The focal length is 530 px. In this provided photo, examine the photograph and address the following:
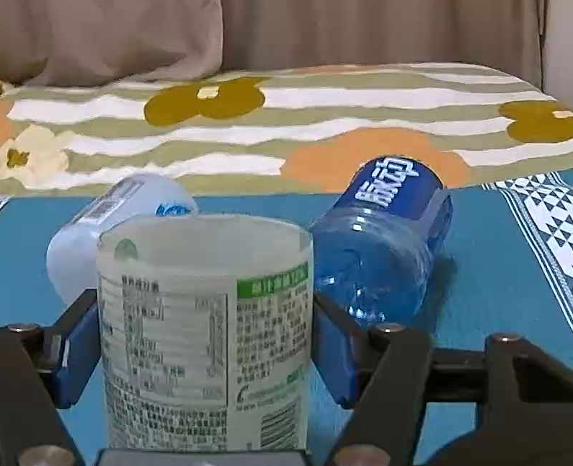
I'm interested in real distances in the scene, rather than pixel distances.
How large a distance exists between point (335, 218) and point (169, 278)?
0.470ft

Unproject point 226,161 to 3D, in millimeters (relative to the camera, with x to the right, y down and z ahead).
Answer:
(-97, -118, 874)

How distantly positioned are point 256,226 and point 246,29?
4.449 ft

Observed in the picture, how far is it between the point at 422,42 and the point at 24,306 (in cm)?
133.8

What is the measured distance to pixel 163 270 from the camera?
104 mm

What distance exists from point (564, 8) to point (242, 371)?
1.371 m

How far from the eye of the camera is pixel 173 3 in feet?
4.101

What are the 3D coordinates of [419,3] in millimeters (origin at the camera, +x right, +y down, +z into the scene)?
(378, -602, 1332)

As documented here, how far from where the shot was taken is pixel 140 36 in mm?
1312

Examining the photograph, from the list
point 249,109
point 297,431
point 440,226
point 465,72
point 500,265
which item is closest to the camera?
point 297,431

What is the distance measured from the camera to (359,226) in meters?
0.232

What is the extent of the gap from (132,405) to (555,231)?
11.83 inches

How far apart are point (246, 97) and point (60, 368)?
102.8 cm

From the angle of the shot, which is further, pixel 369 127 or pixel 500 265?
pixel 369 127

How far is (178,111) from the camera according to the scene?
3.475 feet

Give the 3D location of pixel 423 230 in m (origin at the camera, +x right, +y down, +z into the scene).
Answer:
(0.065, 0.000, 0.249)

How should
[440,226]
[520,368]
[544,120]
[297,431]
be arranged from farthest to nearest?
1. [544,120]
2. [440,226]
3. [297,431]
4. [520,368]

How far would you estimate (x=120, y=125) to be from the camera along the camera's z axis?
1050mm

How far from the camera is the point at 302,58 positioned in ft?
4.616

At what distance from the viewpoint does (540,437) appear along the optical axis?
62 mm

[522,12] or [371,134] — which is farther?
[522,12]

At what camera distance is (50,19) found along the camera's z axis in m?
1.315

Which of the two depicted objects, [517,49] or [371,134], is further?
[517,49]
